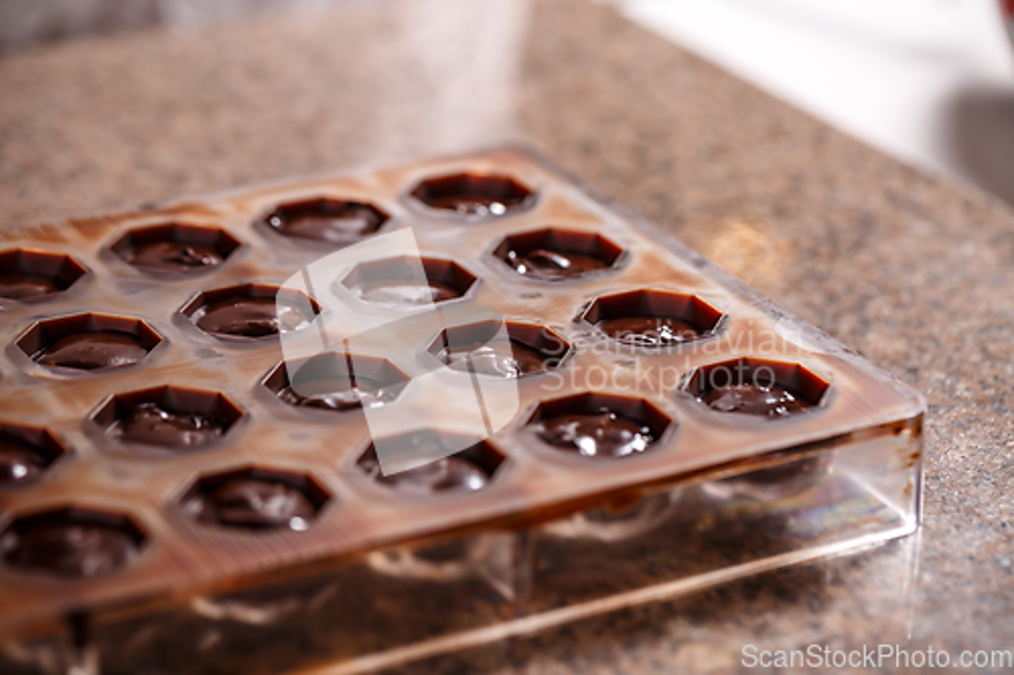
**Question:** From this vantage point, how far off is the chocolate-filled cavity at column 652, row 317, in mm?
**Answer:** 356

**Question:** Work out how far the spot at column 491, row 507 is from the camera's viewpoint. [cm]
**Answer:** 28.4

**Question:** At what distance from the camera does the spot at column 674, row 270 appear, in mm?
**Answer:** 368

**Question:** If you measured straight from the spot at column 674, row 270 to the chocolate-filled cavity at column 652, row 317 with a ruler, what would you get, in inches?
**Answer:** 0.7

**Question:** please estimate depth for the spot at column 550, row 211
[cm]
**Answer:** 39.8

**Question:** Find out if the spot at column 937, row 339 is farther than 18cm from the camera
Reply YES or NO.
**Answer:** YES

